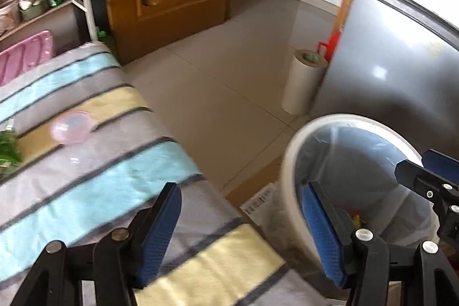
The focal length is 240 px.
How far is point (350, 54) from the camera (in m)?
0.56
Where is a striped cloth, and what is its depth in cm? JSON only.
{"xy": [47, 207], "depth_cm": 15.0}
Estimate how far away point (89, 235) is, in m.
0.14
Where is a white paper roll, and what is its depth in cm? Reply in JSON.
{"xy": [301, 81], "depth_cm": 87.5}
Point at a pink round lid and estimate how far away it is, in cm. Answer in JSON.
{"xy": [71, 127], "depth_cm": 17.6}
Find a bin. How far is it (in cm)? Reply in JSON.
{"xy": [293, 152], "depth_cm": 27.4}
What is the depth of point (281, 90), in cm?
111.8
